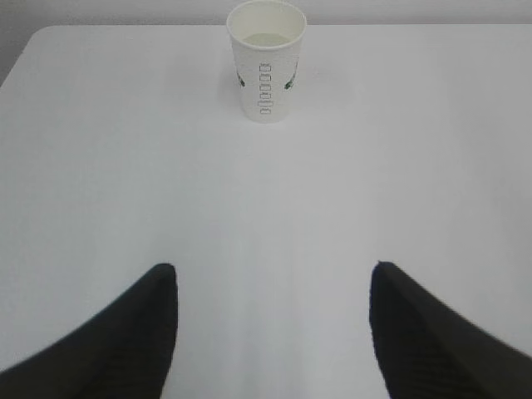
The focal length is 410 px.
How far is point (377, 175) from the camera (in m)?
0.453
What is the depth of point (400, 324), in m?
0.098
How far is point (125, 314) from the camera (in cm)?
8.8
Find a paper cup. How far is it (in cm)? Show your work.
Location: (267, 28)
Edge pixels: (233, 54), (297, 67)
Apparent size = sqrt((297 - 233)^2 + (67 - 54)^2) = 65 px
Actual size: about 6.9 cm
Depth = focal length * actual size / apparent size = 410 * 6.9 / 65 = 43.5 cm
